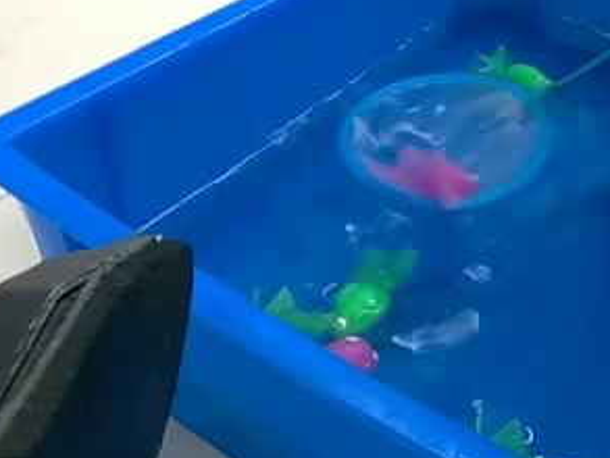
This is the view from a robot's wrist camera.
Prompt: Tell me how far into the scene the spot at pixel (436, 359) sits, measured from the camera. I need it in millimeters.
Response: Roughly 239 mm.

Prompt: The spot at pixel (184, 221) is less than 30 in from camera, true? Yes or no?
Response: Yes.

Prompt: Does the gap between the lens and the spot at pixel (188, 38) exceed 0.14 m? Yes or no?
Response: Yes.

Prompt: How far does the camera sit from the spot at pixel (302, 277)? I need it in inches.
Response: 10 in or so.

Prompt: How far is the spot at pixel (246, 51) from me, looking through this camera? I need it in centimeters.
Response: Estimated at 27 cm.

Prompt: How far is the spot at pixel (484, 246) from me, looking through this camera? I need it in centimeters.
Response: The spot at pixel (484, 246) sits about 27 cm away.

